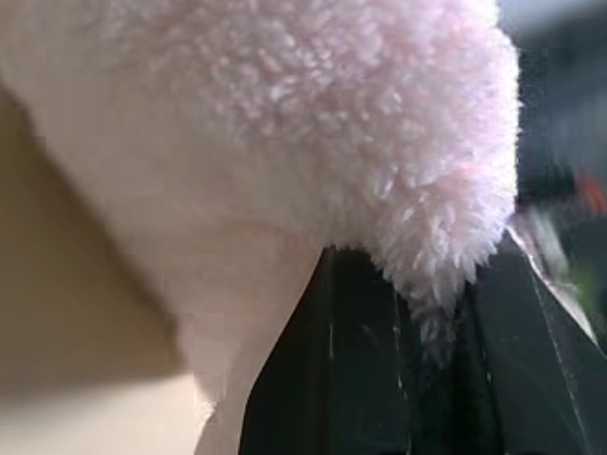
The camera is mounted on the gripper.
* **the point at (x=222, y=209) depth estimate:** 8.5 cm
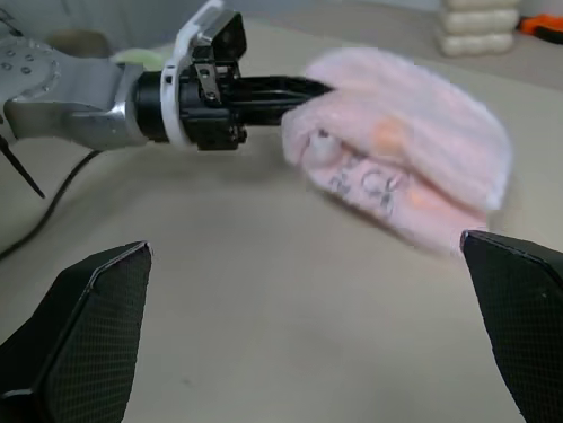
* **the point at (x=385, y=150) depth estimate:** 29.9 cm
